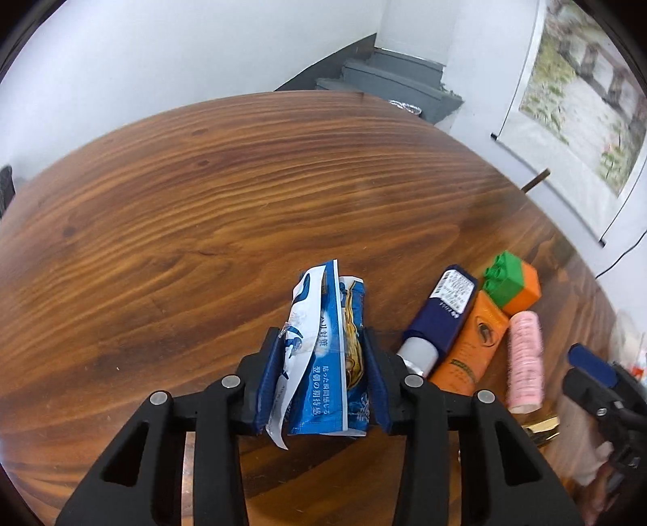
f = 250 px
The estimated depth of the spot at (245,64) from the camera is 1085 mm.
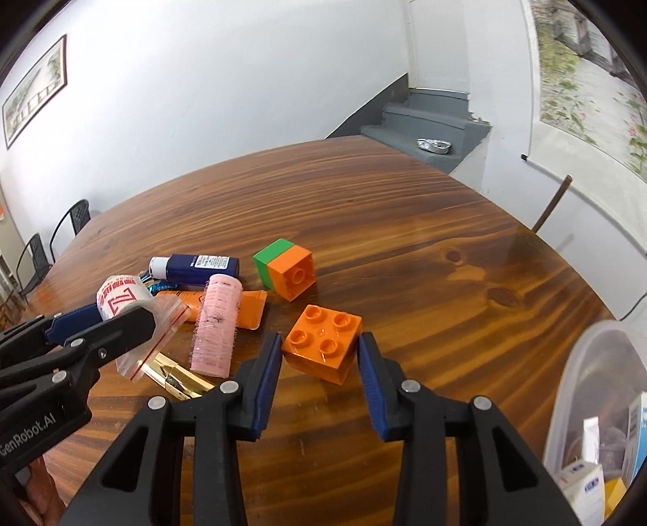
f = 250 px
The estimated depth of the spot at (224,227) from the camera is 308 mm.
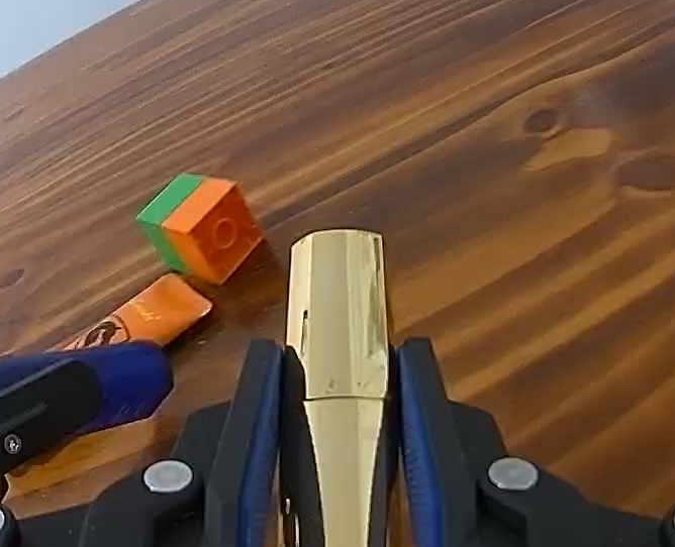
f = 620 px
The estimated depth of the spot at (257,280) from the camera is 250 mm.
